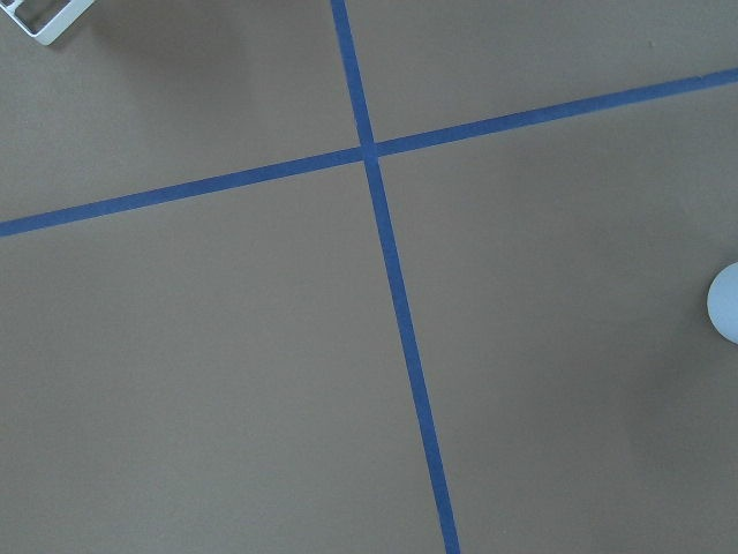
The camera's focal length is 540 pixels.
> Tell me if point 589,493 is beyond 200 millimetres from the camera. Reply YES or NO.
YES.
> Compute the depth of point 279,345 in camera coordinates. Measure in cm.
37.1
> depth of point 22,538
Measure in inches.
14.7
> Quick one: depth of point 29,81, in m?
0.372
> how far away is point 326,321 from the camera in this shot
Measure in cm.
37.1
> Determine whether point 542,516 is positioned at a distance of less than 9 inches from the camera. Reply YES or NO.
NO.
